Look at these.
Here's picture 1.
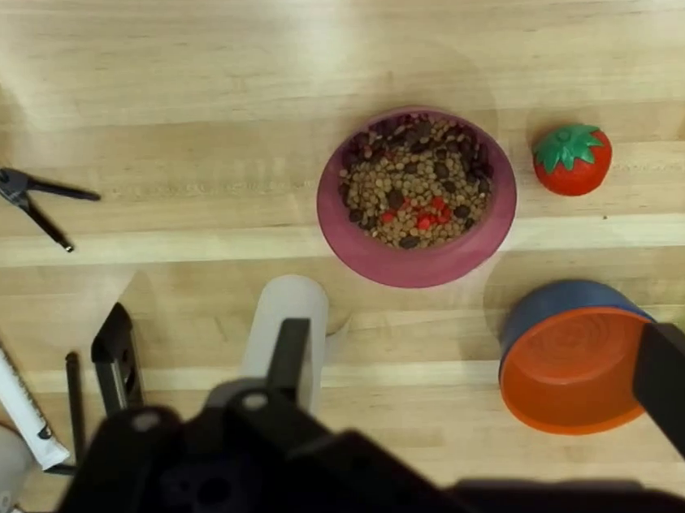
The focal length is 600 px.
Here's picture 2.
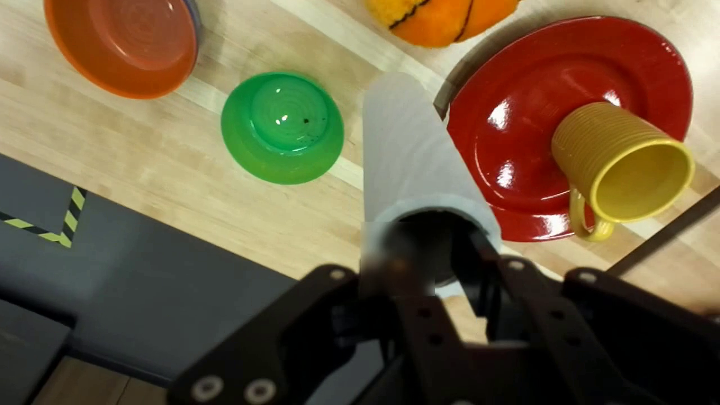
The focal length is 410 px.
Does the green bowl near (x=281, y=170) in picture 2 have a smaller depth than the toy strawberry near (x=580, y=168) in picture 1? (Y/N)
N
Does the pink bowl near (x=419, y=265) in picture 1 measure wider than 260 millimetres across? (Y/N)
N
